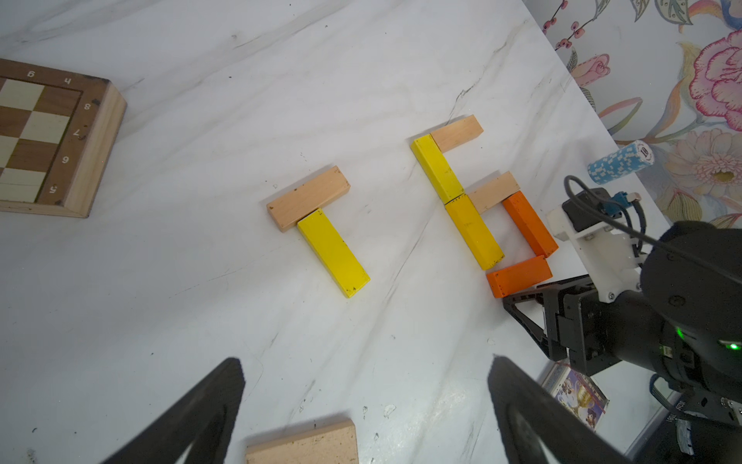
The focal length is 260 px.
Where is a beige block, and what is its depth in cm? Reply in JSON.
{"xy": [301, 444], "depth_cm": 21.3}
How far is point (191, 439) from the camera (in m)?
0.069
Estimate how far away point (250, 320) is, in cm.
24.2
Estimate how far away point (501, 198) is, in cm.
35.4
